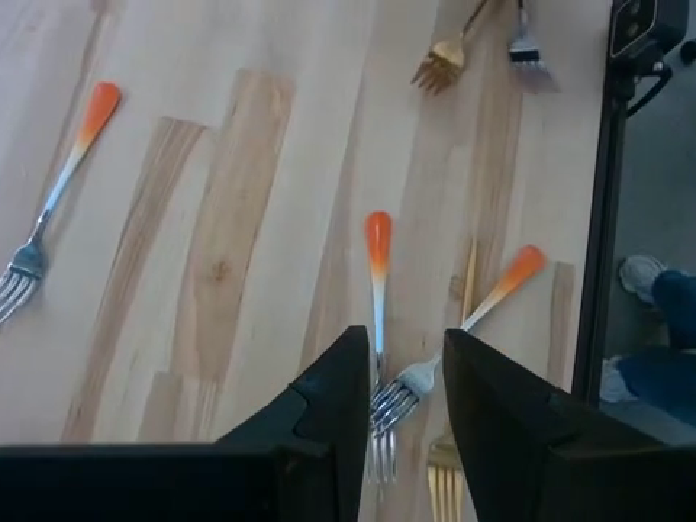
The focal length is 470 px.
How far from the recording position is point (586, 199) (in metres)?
0.344

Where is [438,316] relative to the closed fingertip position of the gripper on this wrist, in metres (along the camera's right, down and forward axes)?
(0.048, 0.018, 0.212)

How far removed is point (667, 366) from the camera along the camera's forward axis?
3.430 ft

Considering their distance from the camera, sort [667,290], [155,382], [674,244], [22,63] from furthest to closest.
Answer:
[674,244], [667,290], [22,63], [155,382]

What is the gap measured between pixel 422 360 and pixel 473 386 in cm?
23.9

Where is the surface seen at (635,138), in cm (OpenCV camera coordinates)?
(80.4, -34.2, 127.5)

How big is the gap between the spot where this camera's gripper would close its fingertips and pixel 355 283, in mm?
211

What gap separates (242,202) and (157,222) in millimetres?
57

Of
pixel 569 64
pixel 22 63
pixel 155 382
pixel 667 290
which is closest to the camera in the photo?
pixel 155 382

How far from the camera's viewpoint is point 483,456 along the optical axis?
8.0cm

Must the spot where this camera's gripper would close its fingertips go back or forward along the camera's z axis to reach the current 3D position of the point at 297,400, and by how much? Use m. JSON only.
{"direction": "back", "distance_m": 0.040}

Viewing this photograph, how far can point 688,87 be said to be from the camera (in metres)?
1.315

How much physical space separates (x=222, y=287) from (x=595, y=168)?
0.939 feet

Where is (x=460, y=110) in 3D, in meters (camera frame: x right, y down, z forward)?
(0.084, -0.112, 0.347)

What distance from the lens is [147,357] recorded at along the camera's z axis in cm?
30.1

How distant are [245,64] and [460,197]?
7.14 inches

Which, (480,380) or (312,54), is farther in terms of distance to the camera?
(312,54)

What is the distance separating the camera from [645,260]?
1.196 metres

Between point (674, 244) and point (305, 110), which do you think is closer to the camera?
point (305, 110)

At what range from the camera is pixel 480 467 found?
82 mm

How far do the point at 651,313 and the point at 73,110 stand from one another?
1.349m

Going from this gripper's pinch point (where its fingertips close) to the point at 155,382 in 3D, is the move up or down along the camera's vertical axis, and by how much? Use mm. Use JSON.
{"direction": "down", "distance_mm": 56}

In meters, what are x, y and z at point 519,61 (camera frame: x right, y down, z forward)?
(0.133, -0.154, 0.359)

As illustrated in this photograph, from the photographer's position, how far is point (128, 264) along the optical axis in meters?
0.310

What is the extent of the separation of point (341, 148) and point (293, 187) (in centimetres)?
4.5

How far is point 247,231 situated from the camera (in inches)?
12.60
